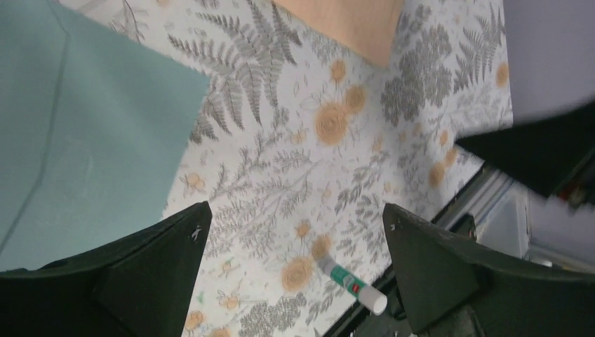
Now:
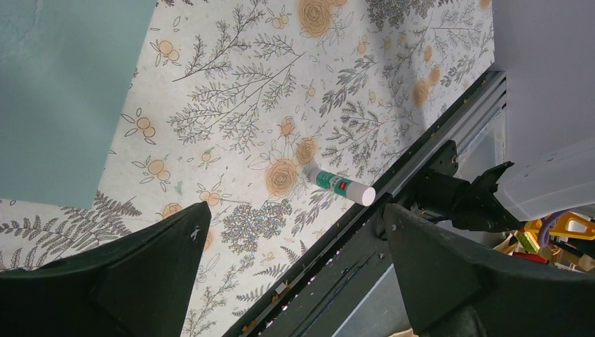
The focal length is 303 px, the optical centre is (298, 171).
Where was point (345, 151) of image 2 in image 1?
[360, 240]
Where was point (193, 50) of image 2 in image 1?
[217, 176]
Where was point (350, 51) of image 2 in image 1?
[365, 150]
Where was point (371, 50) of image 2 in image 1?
[386, 145]
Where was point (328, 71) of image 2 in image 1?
[343, 172]
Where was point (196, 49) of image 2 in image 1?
[219, 175]
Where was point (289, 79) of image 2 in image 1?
[306, 185]
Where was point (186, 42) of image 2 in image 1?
[211, 171]
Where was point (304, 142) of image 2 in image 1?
[319, 239]
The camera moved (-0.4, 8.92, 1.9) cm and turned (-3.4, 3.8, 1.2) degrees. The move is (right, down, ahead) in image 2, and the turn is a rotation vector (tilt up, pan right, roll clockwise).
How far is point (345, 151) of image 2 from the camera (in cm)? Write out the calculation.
Same point in image 1: (360, 240)
Lens distortion: small
Corrected for the turn = (360, 240) rotated by (3.4, -3.8, -1.2) degrees = (340, 220)
Parallax in y = 220 - 151 = 69 px
Pixels from centre = 220 - 171 = 49 px
Depth = (focal length * move down - pixels from centre * move ahead) / parallax = (303 * 8.92 - 49 * 1.9) / 69 = (2702.76 - 93.1) / 69 = 2609.66 / 69 = 37.8 cm
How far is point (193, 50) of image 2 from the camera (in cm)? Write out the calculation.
Same point in image 1: (217, 176)
Lens distortion: small
Corrected for the turn = (217, 176) rotated by (3.4, -3.8, -1.2) degrees = (195, 160)
Parallax in y = 160 - 50 = 110 px
Pixels from centre = 160 - 171 = -11 px
Depth = (focal length * move down - pixels from centre * move ahead) / parallax = (303 * 8.92 - (-11) * 1.9) / 110 = (2702.76 - (-20.9)) / 110 = 2723.66 / 110 = 24.8 cm
